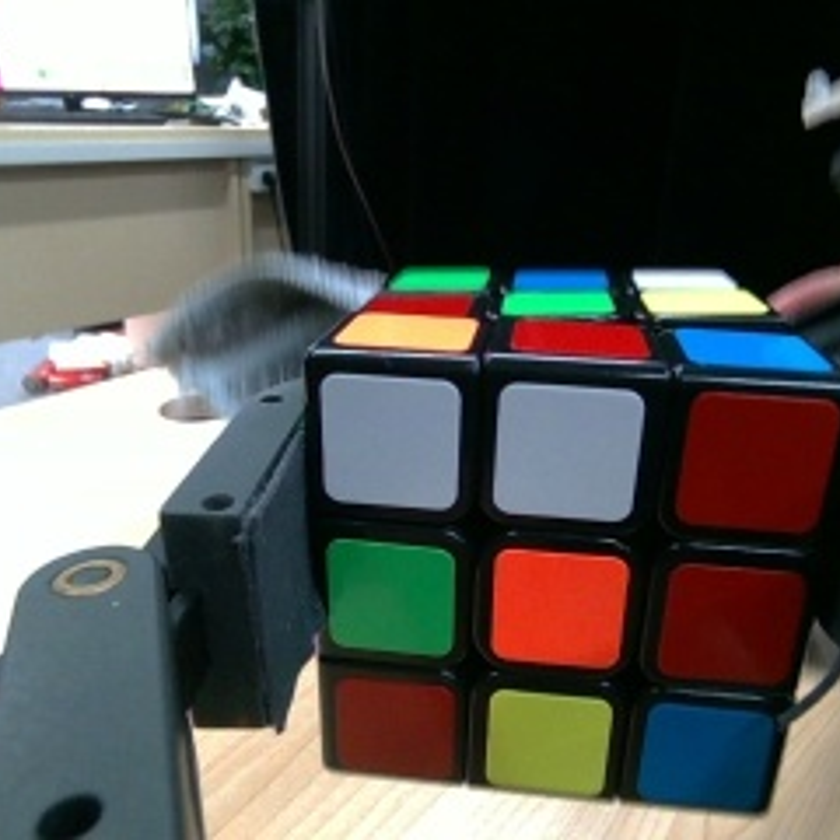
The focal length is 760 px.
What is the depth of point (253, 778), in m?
0.239
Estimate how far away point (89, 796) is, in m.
0.048
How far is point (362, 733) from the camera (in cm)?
9.8
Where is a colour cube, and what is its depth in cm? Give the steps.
Position in the image: (579, 421)
Endpoints: (310, 501), (815, 549)
Size in pixels = sqrt((815 - 310)^2 + (549 - 501)^2) = 507 px
Actual size: about 5.7 cm
Distance = focal length * actual size / size in pixels = 760 * 5.7 / 507 = 8.5 cm
